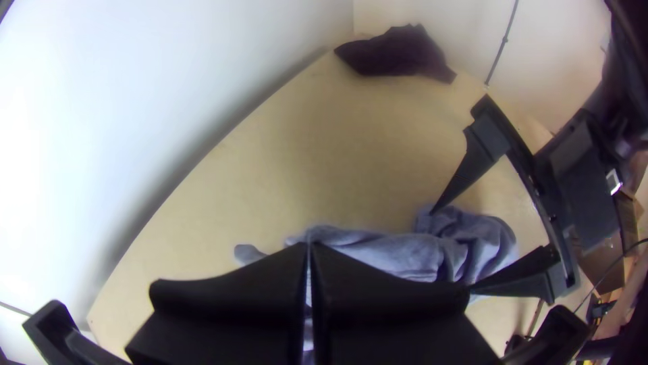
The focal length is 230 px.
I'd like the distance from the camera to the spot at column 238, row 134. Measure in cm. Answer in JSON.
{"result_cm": 48.9}
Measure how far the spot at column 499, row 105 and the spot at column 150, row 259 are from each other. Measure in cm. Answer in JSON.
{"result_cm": 93.1}
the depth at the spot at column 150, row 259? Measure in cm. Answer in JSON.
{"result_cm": 37.8}
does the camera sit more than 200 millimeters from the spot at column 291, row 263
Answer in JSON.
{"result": false}
